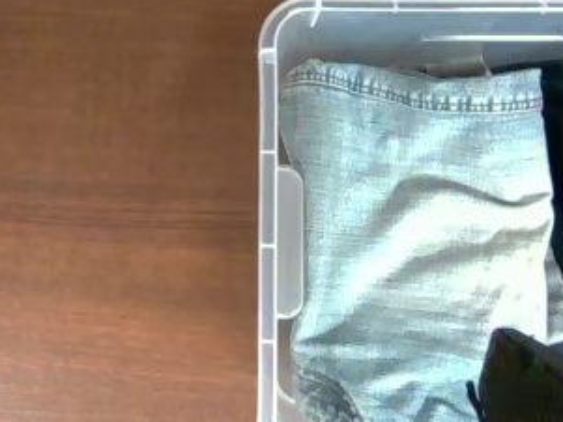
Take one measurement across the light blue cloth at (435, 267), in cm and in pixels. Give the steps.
Actual span ≈ 14.5 cm
Opposite edges: (304, 274), (551, 261)
Span in the image = √((551 - 304)² + (274 - 261)²) = 247 px
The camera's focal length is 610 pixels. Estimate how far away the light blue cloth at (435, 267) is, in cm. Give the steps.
Depth = focal length × actual span / span in the image = 610 × 14.5 / 247 = 35.8 cm
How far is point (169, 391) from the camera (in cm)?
45.6
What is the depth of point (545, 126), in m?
0.367
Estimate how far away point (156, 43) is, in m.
0.487
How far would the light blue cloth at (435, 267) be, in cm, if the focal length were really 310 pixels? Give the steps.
Depth = focal length × actual span / span in the image = 310 × 14.5 / 247 = 18.2 cm
